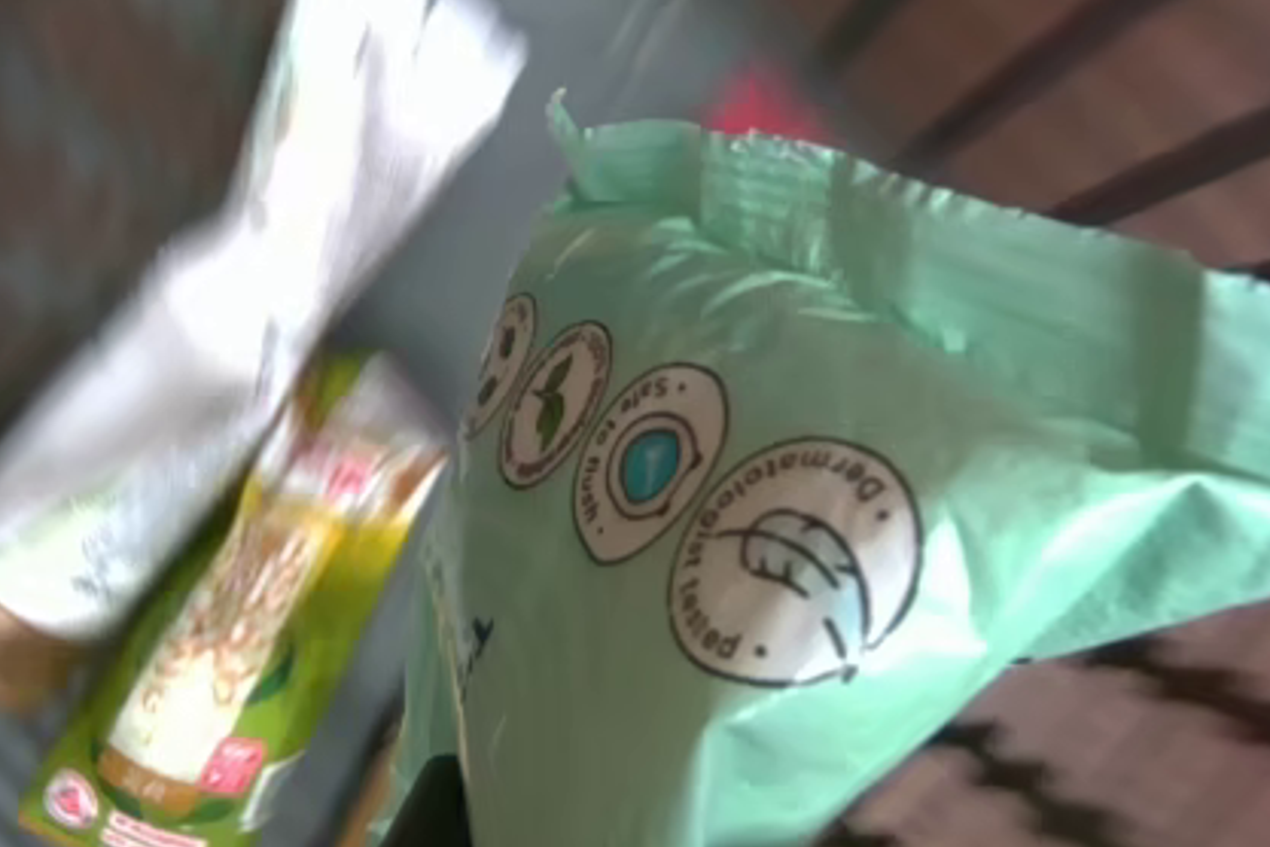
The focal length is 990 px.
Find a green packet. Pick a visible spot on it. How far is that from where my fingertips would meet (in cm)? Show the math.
Where the fingertips would meet: at (547, 808), depth ≈ 9.5 cm
Green packet: at (150, 793), depth ≈ 23.8 cm
Ahead = object depth - fingertip depth = 23.8 - 9.5 = 14.3 cm
Right of the fingertips ≈ -9.7 cm
Down from the fingertips ≈ 4.7 cm
Total distance = √(ahead² + right² + down²) = √(14.3² + (-9.7)² + 4.7²) = 17.9 cm
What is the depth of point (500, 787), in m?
0.068
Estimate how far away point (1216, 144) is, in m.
0.183
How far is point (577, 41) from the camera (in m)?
0.285
